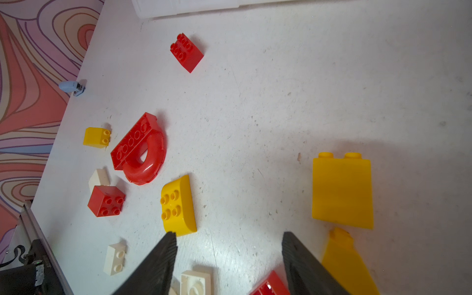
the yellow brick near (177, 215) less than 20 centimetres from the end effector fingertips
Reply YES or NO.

YES

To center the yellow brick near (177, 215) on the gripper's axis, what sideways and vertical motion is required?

left by 5.7 centimetres; down by 5.8 centimetres

